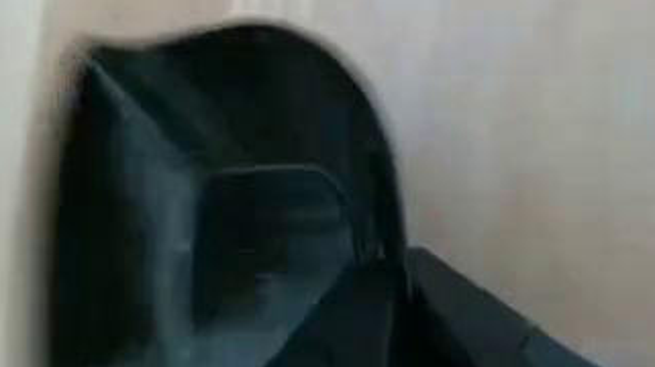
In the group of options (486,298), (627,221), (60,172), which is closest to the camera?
(486,298)

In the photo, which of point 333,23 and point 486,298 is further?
point 333,23

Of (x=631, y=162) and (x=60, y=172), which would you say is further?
(x=60, y=172)

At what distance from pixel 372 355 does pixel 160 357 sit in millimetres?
69

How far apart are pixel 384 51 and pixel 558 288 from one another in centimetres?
5.6

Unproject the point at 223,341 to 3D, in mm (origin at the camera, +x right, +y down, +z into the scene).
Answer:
(-19, 29, 123)

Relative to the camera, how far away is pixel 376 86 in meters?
0.132

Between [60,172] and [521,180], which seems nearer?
[521,180]

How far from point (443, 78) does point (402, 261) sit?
44mm

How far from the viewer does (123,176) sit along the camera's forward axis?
0.135m

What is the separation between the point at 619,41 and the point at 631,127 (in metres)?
0.016

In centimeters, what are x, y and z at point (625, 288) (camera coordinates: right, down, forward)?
(5.3, 1.8, 11.7)

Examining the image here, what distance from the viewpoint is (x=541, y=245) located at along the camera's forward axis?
0.397 feet

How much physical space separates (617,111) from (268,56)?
6.6cm

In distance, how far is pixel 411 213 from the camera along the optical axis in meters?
0.128

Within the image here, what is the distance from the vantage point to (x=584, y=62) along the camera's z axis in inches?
4.85

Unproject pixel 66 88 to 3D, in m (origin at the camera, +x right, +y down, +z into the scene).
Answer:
(-0.059, -0.021, 0.147)

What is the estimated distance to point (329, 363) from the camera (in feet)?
0.223

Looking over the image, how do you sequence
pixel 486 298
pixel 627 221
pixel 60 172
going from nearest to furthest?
pixel 486 298, pixel 627 221, pixel 60 172

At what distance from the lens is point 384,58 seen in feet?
0.433

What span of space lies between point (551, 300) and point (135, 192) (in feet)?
0.271

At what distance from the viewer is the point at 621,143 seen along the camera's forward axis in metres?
0.120

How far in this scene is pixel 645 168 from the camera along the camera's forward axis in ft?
0.389
